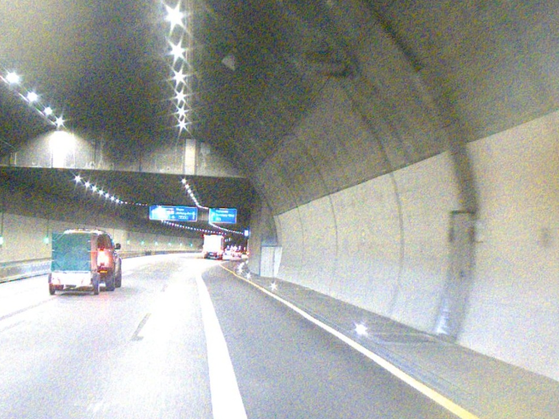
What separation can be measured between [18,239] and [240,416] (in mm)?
62753

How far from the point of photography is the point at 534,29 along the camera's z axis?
1189 cm

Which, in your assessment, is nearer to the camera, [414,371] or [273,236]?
[414,371]

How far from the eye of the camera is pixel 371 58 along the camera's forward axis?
1882 centimetres

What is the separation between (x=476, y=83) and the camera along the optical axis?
14.6m

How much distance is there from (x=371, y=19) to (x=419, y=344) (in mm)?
5125

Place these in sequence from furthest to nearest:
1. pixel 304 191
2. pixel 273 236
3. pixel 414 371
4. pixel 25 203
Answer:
pixel 25 203, pixel 273 236, pixel 304 191, pixel 414 371

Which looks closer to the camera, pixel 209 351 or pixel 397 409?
pixel 397 409

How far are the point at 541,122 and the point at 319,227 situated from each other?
78.9ft

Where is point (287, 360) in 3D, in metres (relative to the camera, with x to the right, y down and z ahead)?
(0.11, 2.07, 15.04)

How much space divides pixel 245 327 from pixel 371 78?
5231 mm

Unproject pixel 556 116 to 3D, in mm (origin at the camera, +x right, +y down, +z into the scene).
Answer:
(3212, -1029, 12369)

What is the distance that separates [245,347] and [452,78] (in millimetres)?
5090

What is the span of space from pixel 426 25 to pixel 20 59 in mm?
24989

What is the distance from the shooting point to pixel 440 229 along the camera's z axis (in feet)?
62.2

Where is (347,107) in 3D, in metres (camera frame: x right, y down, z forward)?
(1.48, -2.13, 23.15)

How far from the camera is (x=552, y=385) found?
12.1 m

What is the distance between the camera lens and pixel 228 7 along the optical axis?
79.5 ft

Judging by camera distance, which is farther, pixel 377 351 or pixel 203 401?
pixel 377 351

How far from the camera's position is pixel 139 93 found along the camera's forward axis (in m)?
46.2

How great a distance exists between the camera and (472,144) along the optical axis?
1596 cm

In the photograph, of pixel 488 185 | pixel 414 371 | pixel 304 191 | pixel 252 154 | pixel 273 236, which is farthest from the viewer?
pixel 273 236

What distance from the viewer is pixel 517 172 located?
14237mm
